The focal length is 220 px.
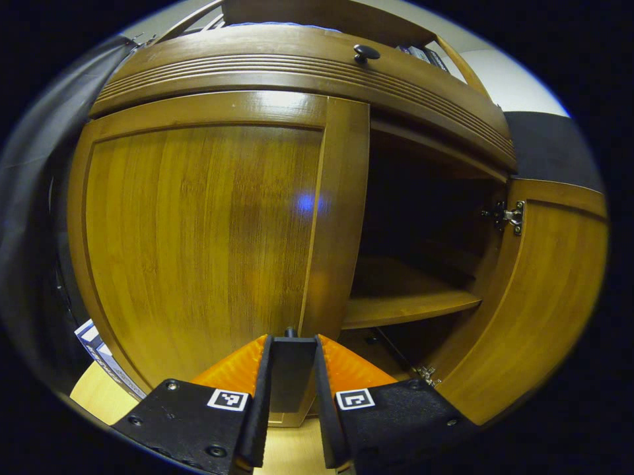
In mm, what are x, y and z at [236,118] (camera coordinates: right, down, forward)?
(-52, -94, 116)

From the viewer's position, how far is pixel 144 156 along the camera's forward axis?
0.359ft

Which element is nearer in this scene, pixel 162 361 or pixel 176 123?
pixel 176 123

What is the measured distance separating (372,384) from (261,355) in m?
0.068

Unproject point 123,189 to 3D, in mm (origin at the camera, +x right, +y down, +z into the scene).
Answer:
(-152, -45, 111)

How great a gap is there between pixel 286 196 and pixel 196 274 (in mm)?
94

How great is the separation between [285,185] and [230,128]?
61 millimetres

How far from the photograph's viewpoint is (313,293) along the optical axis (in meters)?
0.152

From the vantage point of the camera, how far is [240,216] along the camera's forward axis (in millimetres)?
136

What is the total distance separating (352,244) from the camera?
0.148 m

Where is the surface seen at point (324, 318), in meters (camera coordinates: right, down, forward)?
(0.007, 0.073, 0.158)

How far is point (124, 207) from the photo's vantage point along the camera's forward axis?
11.5cm

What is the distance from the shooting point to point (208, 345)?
15.2 centimetres

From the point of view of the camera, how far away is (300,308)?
15.8 centimetres

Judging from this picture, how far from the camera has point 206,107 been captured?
4.24 inches

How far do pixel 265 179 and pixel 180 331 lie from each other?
0.167 meters

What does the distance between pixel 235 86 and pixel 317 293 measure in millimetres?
190

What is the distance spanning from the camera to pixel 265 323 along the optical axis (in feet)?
0.511

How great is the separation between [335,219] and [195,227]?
0.324 ft
